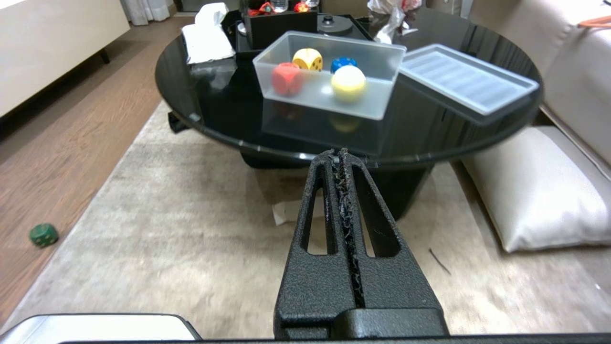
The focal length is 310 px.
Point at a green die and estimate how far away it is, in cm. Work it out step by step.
Position in the image: (43, 235)
Edges: (40, 224), (47, 246)
Span in pixels = √((47 − 40)² + (246 − 224)²) = 23 px
Actual span ≈ 6.2 cm
Depth = focal length × actual span / span in pixels = 310 × 6.2 / 23 = 83.6 cm
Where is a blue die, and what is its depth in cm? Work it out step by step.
Position in the image: (342, 63)
Edges: (331, 66), (354, 60)
Span in pixels = √((354 − 331)² + (66 − 60)²) = 24 px
Actual span ≈ 4.8 cm
Depth = focal length × actual span / span in pixels = 310 × 4.8 / 24 = 62.0 cm
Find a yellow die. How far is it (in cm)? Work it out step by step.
Position in the image: (307, 58)
Edges: (293, 56), (323, 61)
Span in pixels = √((323 − 293)² + (61 − 56)²) = 30 px
Actual span ≈ 6.1 cm
Depth = focal length × actual span / span in pixels = 310 × 6.1 / 30 = 63.0 cm
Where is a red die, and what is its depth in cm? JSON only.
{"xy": [286, 78], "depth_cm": 55.0}
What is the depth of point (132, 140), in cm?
120.8
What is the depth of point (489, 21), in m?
1.42
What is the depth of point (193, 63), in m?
0.71
